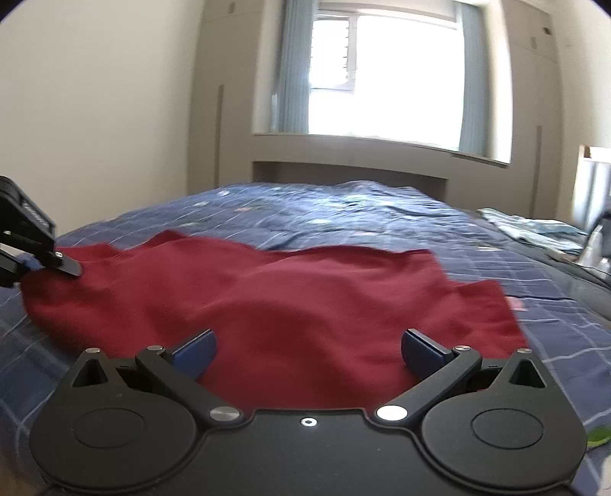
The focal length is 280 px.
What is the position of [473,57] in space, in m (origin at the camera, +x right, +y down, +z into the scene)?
(1.423, -1.786, 1.685)

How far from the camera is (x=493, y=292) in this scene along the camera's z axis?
9.43 inches

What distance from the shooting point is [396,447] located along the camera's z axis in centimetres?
4.5

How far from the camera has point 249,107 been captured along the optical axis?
5.844 feet

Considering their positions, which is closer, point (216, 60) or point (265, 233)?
point (265, 233)

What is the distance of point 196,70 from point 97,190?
1.257m

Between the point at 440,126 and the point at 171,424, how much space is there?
2.663 metres

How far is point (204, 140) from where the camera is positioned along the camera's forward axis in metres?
1.904

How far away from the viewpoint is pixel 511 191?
164.6cm

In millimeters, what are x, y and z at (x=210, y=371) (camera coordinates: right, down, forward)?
(-53, 58, 139)

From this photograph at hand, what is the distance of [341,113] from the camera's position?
226.7 centimetres

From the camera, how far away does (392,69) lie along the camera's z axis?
6.739ft

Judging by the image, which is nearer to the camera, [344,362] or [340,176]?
[344,362]

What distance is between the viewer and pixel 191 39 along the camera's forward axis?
157.1 centimetres

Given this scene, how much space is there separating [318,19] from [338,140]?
1535mm

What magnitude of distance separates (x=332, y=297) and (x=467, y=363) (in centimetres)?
15.8
